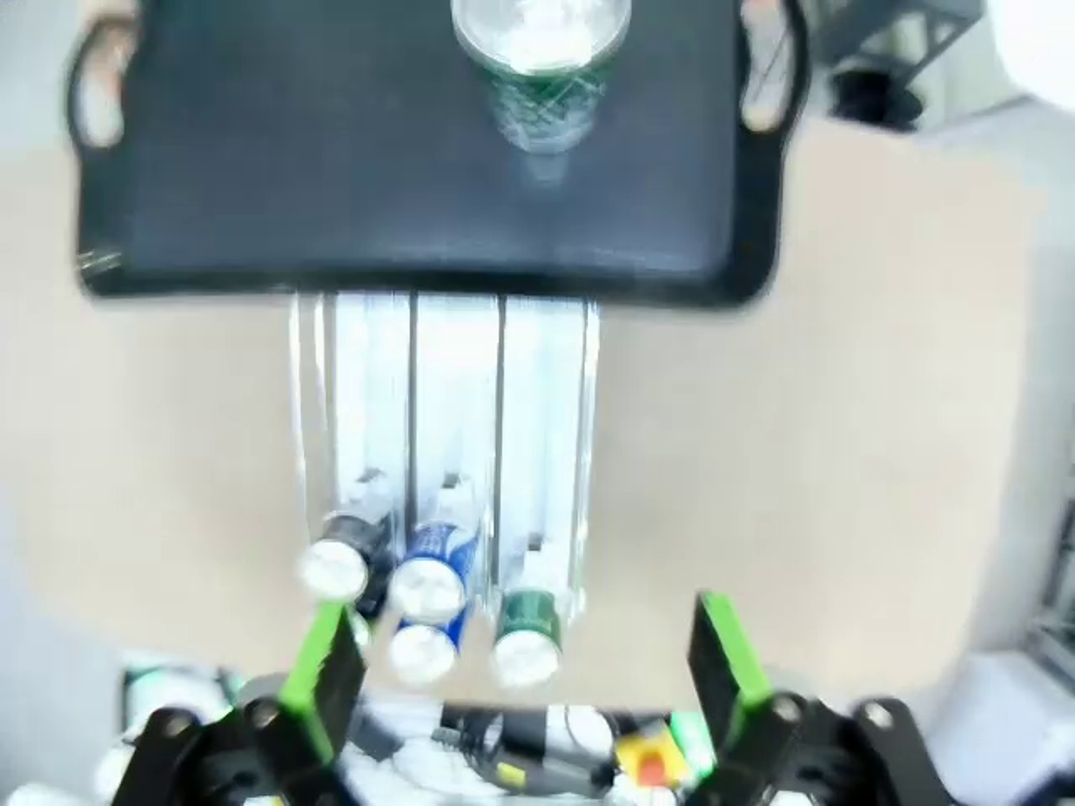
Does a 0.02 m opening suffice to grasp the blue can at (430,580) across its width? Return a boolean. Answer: false
